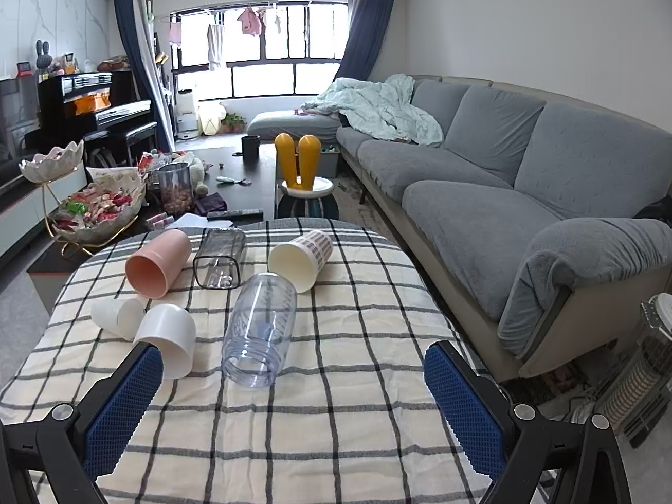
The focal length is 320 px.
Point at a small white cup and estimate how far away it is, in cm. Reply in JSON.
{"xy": [301, 258], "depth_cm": 41.7}
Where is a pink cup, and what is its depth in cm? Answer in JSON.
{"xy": [158, 263], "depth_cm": 39.9}
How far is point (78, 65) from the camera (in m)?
2.102
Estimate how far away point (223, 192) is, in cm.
105.3
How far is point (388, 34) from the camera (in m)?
2.688
